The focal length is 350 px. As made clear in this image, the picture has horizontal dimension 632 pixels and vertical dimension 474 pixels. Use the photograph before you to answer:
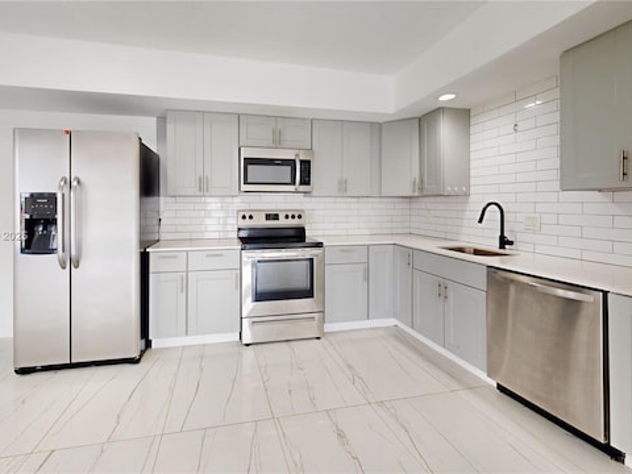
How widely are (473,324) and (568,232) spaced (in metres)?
0.90

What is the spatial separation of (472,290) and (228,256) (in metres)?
1.95

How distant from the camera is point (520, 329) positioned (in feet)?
7.29

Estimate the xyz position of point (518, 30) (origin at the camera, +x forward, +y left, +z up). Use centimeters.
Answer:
(215, -115, 120)

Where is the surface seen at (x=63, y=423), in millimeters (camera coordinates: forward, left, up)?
(1821, 1430, -1054)

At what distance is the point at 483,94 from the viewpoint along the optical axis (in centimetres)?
302

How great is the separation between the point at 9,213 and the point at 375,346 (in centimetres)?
364

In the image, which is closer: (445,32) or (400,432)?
(400,432)

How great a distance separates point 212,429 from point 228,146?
2424mm

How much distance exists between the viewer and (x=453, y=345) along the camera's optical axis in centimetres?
281

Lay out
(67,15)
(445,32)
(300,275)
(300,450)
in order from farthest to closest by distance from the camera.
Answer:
(300,275) > (445,32) > (67,15) > (300,450)

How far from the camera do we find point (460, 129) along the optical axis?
11.3 ft

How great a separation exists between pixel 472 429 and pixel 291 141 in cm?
275

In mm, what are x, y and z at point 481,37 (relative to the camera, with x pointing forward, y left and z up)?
(2428, -1076, 1322)

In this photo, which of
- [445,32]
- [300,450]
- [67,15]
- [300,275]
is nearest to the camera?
[300,450]

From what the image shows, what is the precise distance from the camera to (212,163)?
128 inches

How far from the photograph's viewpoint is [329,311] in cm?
342

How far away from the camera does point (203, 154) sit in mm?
3216

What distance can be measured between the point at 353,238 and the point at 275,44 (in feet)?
6.47

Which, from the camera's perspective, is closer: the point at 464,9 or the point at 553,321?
the point at 553,321

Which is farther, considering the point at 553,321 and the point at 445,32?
the point at 445,32

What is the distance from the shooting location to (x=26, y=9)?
2074mm

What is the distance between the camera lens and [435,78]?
290 cm
